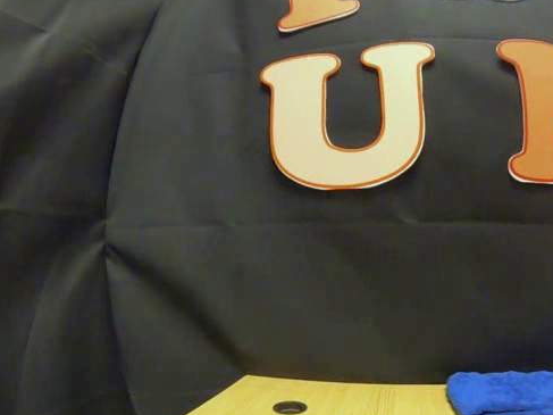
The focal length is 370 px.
The range from the camera to pixel (390, 382) is 22.2 inches.
In this image, the depth of pixel (273, 239) is roughly 25.8 inches.
From the viewpoint of this photo, pixel (518, 119) is 19.5 inches away.
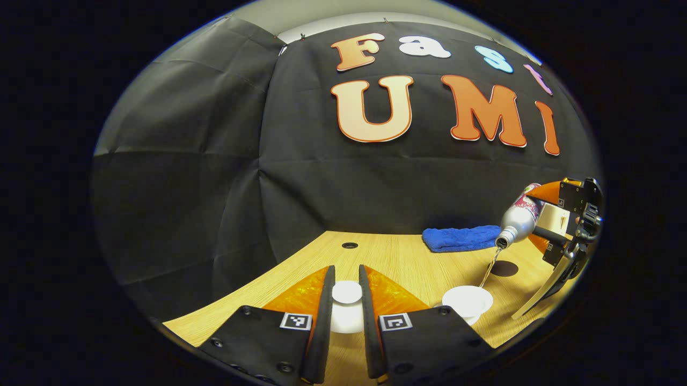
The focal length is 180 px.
The range from the camera to pixel (444, 288) is 10.5 inches.
In this image, the depth of pixel (394, 207) is roughly 24.7 inches.
From the viewpoint of this photo, pixel (412, 277) is 13.3 inches away.
